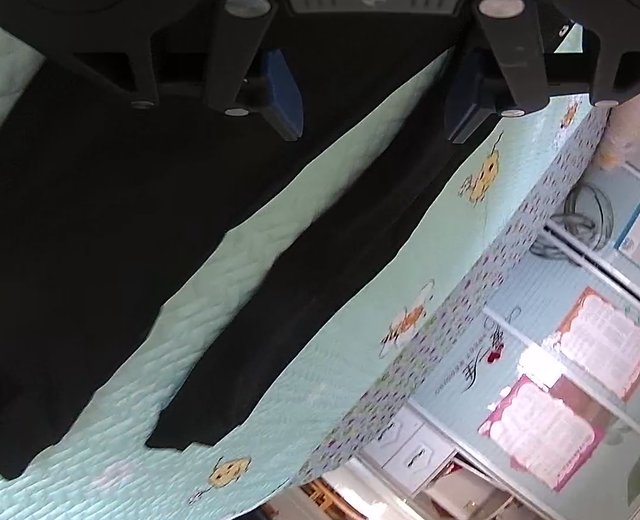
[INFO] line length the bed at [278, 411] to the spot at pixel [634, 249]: 251 centimeters.
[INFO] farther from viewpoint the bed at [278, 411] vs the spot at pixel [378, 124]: The bed at [278, 411].
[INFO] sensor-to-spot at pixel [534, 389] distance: 209 centimeters.
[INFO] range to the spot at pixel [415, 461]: 220 centimeters.
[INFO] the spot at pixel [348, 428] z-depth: 83 centimeters.
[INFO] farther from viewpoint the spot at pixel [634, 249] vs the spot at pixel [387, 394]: The spot at pixel [634, 249].
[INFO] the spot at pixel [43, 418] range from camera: 20 centimeters.
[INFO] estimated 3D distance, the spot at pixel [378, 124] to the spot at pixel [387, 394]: 76 centimeters.
